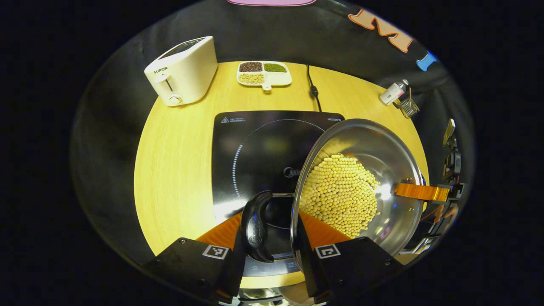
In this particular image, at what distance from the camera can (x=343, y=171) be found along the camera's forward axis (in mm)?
195

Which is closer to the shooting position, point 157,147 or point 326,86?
point 157,147

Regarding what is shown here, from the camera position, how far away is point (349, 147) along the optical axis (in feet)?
0.63

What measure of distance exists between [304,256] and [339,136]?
16.0cm

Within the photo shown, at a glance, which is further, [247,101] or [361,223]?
[247,101]

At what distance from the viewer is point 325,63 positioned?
1.208ft

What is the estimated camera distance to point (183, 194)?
203 millimetres

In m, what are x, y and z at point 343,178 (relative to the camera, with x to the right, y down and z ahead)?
(0.111, 0.039, 0.192)

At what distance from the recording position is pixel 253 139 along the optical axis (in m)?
0.21

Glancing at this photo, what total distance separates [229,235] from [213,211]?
0.13m

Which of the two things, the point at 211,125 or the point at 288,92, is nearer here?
the point at 211,125

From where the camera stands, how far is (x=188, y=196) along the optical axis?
0.20 meters

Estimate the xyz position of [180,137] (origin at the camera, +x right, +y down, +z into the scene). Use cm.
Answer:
(-19.5, -4.5, 23.5)

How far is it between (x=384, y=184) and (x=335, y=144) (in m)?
0.15

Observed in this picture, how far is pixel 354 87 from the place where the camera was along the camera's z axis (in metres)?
0.40

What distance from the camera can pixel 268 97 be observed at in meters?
0.30

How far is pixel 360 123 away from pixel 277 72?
305 mm
